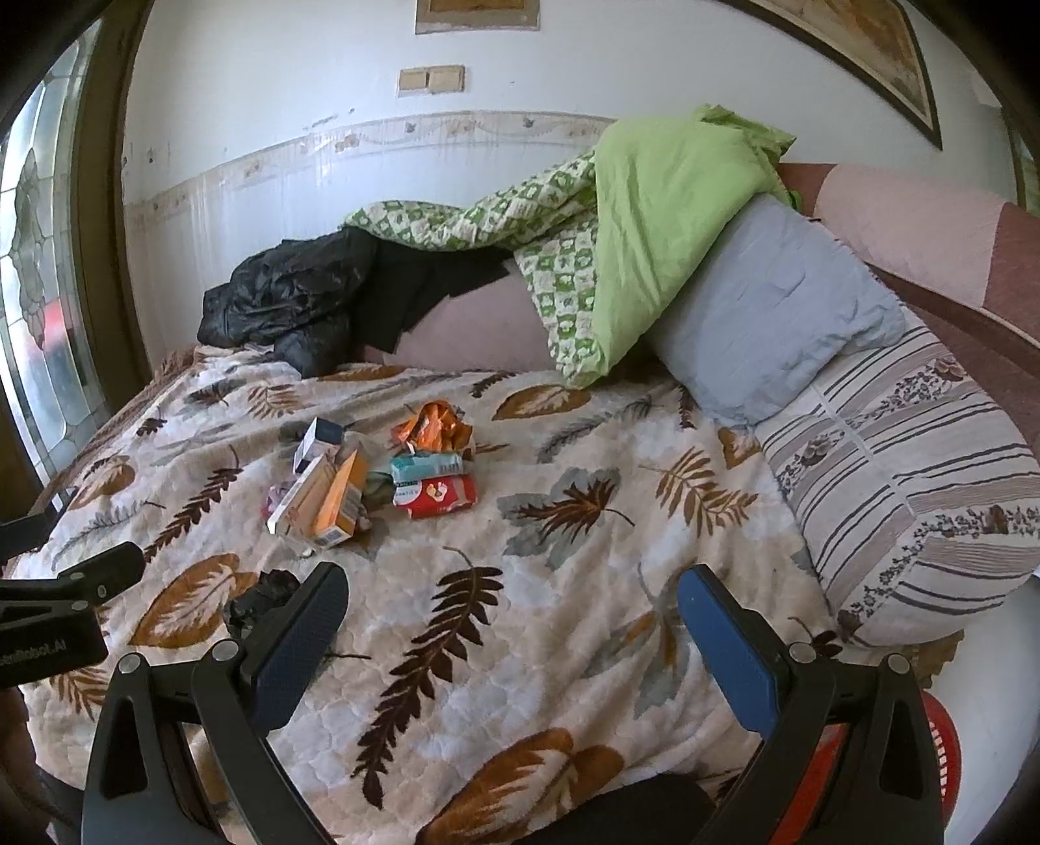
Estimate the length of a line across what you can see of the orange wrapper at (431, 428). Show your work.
Real span ≈ 5.6 cm
Edge pixels: (431, 402), (431, 452)
Span in pixels = 452 - 402 = 50 px
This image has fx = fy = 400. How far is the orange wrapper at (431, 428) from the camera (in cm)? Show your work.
Depth = focal length · real span / span in pixels = 400 · 5.6 / 50 = 44.8 cm
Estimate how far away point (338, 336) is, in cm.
69.6
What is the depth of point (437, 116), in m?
0.74
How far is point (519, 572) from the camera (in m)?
0.35
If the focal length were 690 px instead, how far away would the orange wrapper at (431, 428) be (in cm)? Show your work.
Depth = focal length · real span / span in pixels = 690 · 5.6 / 50 = 77.3 cm
